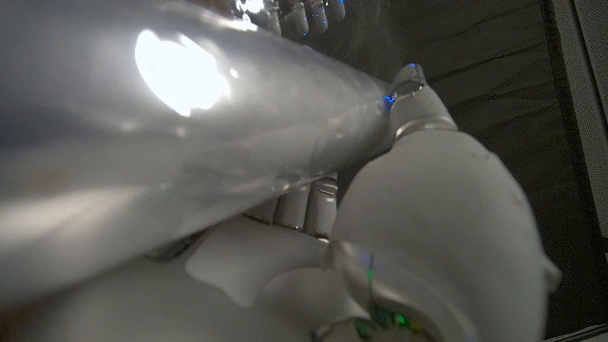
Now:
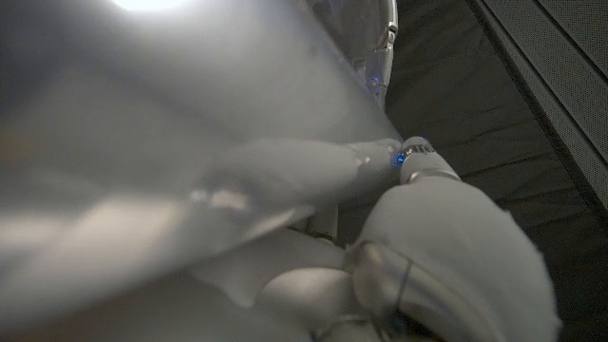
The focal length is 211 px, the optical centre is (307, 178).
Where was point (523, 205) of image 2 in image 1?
[500, 101]
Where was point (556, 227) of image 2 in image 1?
[523, 121]
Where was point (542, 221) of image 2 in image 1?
[513, 116]
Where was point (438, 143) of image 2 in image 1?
[431, 35]
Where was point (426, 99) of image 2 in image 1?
out of view
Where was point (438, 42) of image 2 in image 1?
out of view
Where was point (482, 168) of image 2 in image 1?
[470, 63]
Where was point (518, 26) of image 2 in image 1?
out of view
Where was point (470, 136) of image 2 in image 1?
[466, 25]
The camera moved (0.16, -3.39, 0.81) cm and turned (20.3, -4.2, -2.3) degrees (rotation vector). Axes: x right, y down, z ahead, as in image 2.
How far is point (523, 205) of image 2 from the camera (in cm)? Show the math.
In image 1: (500, 101)
Lens distortion: small, but non-square pixels can throw off triangulation
Estimated depth ~ 56.5 cm
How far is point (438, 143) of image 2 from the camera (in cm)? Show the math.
In image 1: (431, 35)
Lens distortion: small, but non-square pixels can throw off triangulation
Estimated depth ~ 63.9 cm
